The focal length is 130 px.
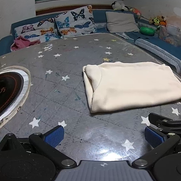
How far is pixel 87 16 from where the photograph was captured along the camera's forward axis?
1.697m

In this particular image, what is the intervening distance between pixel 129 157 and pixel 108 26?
2133 mm

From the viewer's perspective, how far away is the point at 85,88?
0.290 m

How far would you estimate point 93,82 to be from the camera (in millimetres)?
282

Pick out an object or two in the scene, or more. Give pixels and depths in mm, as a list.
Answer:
- cream-coloured soft knit garment [136,85]: 271 mm
- grey star-printed quilted table cover [70,82]: 318 mm

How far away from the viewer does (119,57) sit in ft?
1.392

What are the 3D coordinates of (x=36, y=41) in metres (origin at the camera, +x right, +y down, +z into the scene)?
(-0.664, -0.583, 1.322)

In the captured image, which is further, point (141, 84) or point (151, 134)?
point (141, 84)

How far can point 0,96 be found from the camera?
0.940ft

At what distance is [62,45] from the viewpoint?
1.721 ft

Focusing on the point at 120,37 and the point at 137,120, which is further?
the point at 120,37

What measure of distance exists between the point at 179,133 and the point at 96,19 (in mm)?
2148

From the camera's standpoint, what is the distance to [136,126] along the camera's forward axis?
218 millimetres

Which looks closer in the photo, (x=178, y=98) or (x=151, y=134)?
(x=151, y=134)

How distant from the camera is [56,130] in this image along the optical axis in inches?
4.86

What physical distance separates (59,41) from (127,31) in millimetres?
1710

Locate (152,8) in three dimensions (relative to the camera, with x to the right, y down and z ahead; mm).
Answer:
(1139, -1610, 1809)

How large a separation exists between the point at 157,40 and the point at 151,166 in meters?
2.014
